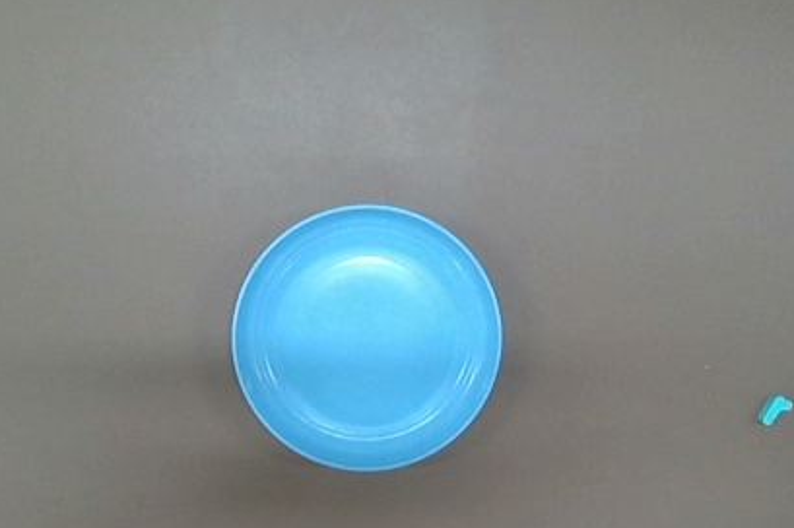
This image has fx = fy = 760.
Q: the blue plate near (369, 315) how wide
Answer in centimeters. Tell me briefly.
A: About 20 cm across.
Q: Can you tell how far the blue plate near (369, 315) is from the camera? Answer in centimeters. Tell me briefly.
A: 57 cm from the camera.
